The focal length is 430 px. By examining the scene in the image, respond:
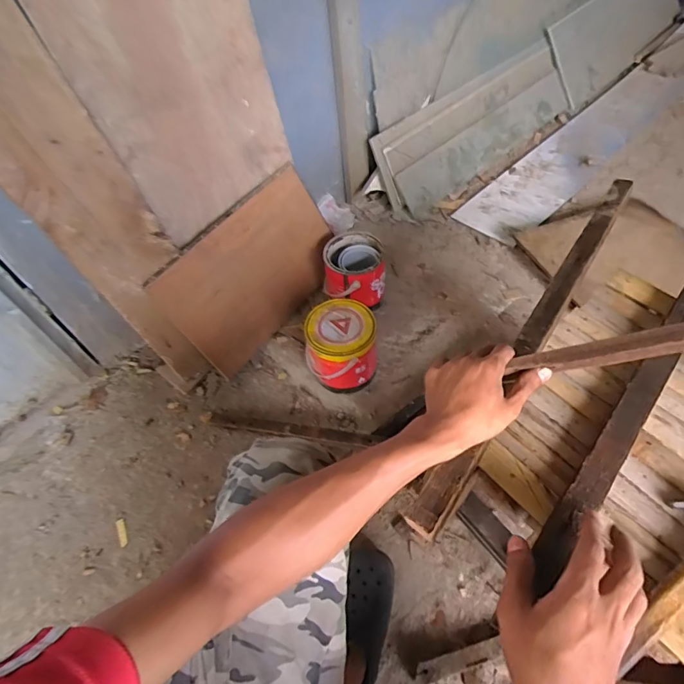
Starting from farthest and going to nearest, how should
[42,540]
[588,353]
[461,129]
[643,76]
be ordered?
[643,76] → [461,129] → [42,540] → [588,353]

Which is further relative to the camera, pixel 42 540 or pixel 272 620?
pixel 42 540

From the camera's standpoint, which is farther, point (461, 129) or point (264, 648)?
point (461, 129)

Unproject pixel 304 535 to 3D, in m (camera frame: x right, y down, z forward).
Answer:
(-0.032, 0.167, 0.368)

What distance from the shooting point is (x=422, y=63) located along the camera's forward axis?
1.239 m

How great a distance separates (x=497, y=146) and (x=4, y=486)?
65.25 inches

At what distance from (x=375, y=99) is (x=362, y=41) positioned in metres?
0.150

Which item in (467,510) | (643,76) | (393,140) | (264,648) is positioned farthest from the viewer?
(643,76)

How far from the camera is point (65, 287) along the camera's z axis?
86.6cm

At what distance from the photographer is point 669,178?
51.91 inches

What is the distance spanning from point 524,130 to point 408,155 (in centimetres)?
53.0

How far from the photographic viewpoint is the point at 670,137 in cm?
145.5

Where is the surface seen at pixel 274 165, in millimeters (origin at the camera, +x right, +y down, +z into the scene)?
(-164, -430, 1039)

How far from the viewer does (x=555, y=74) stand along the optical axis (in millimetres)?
1531

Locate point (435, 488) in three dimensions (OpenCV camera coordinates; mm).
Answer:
(93, 145, 424)

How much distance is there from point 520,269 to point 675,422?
2.468 ft

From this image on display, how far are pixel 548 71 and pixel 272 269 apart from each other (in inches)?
50.31

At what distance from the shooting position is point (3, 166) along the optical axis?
2.112ft

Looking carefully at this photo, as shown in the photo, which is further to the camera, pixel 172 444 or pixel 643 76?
pixel 643 76

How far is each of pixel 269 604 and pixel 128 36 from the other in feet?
2.978

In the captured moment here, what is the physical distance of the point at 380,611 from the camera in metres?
0.697

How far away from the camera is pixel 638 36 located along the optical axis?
1731mm

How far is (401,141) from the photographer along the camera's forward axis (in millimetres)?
1252
